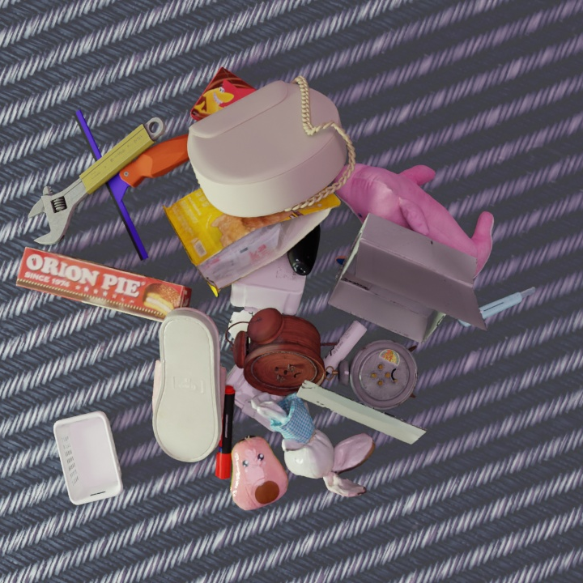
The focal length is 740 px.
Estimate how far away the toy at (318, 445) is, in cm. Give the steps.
Opposite edges: (250, 400), (361, 463)
Actual size ≈ 18.8 cm
Size in the image = sqrt((361 - 250)^2 + (463 - 400)^2) = 128 px
Distance = focal length * actual size / size in the image = 740 * 18.8 / 128 = 108.7 cm
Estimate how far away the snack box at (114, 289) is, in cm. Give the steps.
Opposite edges: (20, 265), (188, 307)
Actual size ≈ 25.5 cm
Size in the image = sqrt((188 - 20)^2 + (307 - 265)^2) = 173 px
Distance = focal length * actual size / size in the image = 740 * 25.5 / 173 = 109.1 cm
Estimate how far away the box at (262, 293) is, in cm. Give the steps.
Opposite edges: (230, 317), (306, 279)
Actual size ≈ 12.8 cm
Size in the image = sqrt((306 - 230)^2 + (317 - 279)^2) = 85 px
Distance = focal length * actual size / size in the image = 740 * 12.8 / 85 = 111.4 cm
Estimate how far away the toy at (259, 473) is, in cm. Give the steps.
Opposite edges: (256, 436), (256, 509)
Actual size ≈ 11.1 cm
Size in the image = 509 - 436 = 73 px
Distance = focal length * actual size / size in the image = 740 * 11.1 / 73 = 112.5 cm
